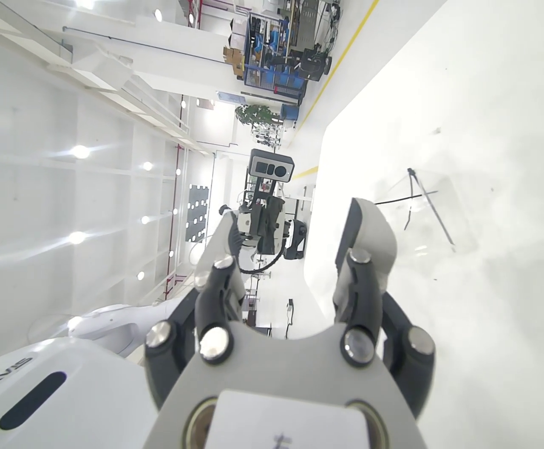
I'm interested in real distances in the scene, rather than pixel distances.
The spot at column 154, row 24 is how far from the spot at column 110, row 75? Round it. Answer: 1.4m.
So how far away from us is the spot at column 167, row 197 in this picture? Round it. Answer: 6.4m.
i need the depth for the spot at column 154, row 24
Round it. Answer: 3.8m.
Check which of the spot at column 193, row 132 and the spot at column 110, row 75 is farther from the camera. Answer: The spot at column 193, row 132.
From this vantage point, how far off is the spot at column 209, row 109? Round it. Answer: 6.2m.
distance camera the spot at column 217, row 133
Round it. Answer: 6.4m.
Is the spot at column 314, row 66 at less than 2m from the camera? (yes/no) Answer: No.
